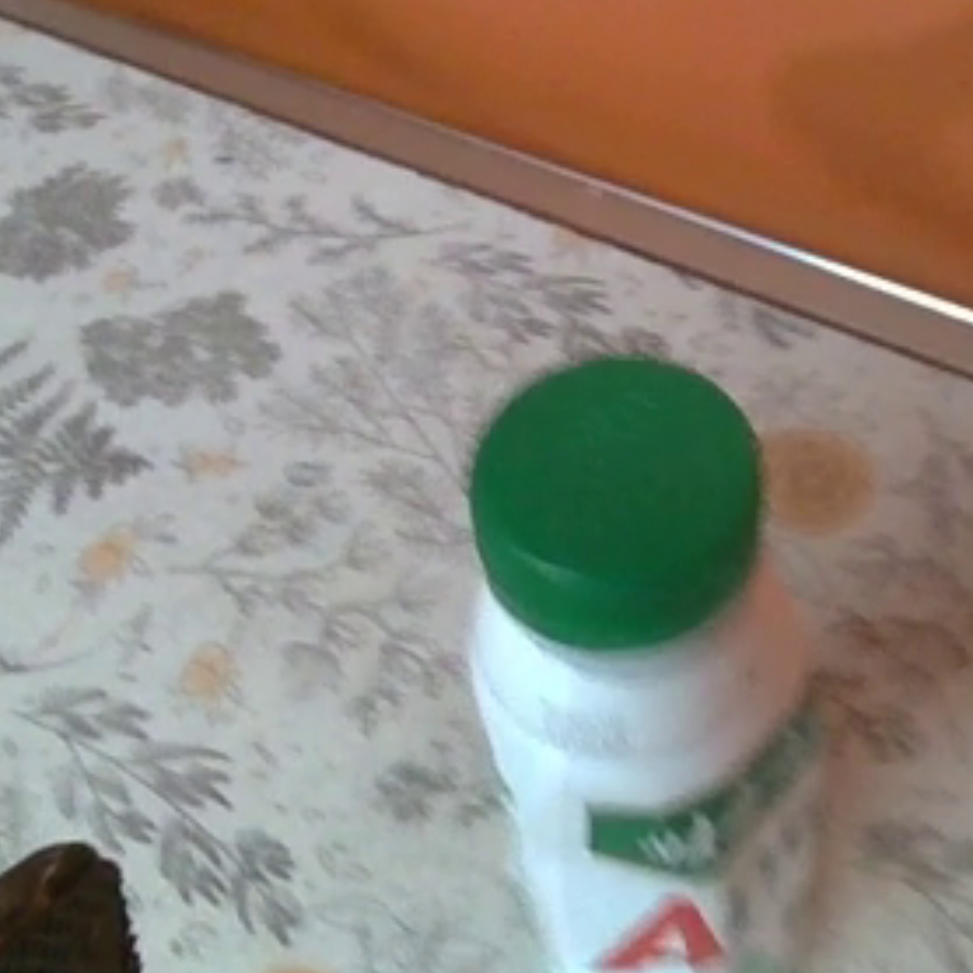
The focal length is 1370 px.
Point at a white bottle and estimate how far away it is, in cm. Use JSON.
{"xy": [638, 638], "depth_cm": 17.9}
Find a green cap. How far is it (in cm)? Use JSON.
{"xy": [614, 481], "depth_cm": 17.9}
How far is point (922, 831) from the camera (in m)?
0.353
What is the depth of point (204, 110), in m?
0.555
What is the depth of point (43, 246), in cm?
51.1
